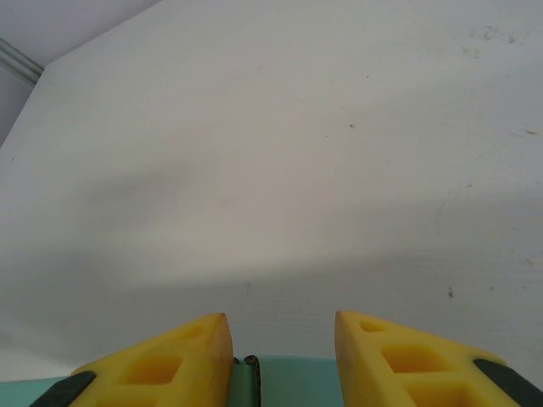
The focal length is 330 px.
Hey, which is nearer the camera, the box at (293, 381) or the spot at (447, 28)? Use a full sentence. The nearer to the camera, of the box at (293, 381) and the spot at (447, 28), is the box at (293, 381).
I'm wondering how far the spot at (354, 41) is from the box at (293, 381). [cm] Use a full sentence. distance from the box at (293, 381) to the spot at (354, 41) is roughly 25.2 centimetres
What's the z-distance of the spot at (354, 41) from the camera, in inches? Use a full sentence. The distance from the camera to the spot at (354, 41) is 10.5 inches.
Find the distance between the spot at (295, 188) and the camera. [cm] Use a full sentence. Measured from the camera, the spot at (295, 188) is 23.4 centimetres away.
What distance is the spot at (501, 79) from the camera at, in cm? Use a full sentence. The depth of the spot at (501, 79) is 19.3 centimetres.
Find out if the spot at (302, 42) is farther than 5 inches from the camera Yes.
